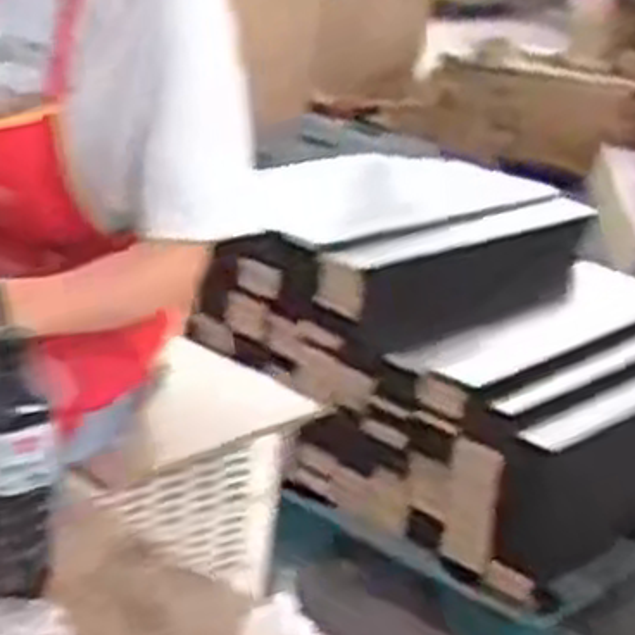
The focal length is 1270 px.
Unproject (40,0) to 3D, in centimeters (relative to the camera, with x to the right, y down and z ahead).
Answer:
(-28.1, -32.1, 128.2)

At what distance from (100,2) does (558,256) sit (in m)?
1.816

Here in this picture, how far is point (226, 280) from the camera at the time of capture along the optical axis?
7.520 feet

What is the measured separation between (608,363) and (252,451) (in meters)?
1.433

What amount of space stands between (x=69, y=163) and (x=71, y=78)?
83 millimetres

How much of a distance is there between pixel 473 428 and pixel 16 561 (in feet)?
4.353

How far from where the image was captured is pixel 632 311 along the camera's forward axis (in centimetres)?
284.0

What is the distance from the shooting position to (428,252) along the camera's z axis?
2920 mm

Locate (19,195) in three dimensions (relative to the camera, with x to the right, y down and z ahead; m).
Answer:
(-0.311, -0.128, 1.309)

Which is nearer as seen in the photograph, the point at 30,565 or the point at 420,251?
the point at 30,565

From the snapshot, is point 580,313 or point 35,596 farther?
point 580,313

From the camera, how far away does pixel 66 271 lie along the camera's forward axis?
4.236 ft

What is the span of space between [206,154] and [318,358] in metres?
0.932

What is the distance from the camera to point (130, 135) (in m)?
1.247

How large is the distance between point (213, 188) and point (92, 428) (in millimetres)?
289

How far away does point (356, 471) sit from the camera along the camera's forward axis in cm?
220.0

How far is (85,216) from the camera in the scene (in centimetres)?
127.9

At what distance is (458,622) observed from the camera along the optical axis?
2.176 m

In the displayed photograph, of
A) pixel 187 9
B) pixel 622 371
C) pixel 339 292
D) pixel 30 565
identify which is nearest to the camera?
pixel 30 565

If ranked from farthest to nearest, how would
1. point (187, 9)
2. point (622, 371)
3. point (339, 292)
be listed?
point (622, 371) > point (339, 292) > point (187, 9)

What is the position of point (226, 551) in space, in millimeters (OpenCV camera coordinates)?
(-118, 303, 1632)

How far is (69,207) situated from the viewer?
4.218ft

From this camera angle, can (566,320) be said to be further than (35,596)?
Yes
